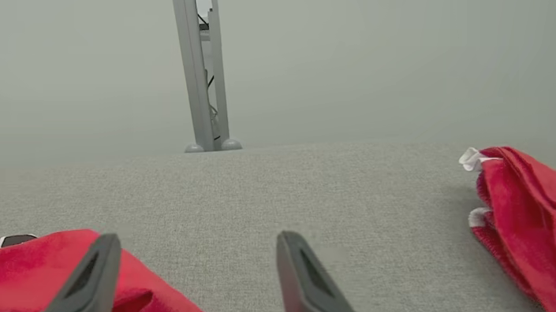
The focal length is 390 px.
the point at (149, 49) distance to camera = 66.0 centimetres
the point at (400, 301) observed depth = 25.1 centimetres
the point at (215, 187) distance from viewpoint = 37.1 centimetres
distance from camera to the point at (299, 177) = 38.9 centimetres
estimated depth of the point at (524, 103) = 76.2 centimetres
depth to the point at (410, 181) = 37.9 centimetres
